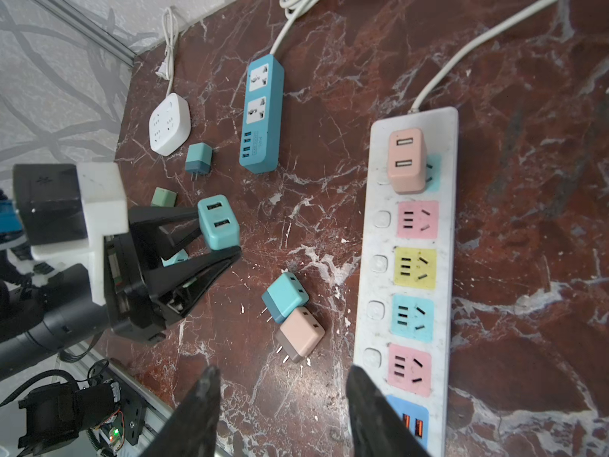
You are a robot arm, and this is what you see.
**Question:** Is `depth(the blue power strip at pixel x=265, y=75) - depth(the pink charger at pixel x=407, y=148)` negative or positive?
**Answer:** positive

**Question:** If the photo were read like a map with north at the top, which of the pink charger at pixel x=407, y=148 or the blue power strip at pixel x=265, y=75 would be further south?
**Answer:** the pink charger

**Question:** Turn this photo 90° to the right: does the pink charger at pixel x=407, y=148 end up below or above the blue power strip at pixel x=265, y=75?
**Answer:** below

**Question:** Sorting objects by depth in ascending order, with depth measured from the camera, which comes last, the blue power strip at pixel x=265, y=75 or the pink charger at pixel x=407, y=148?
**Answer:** the blue power strip

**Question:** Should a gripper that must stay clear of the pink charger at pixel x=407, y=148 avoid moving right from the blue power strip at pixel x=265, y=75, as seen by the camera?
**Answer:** yes

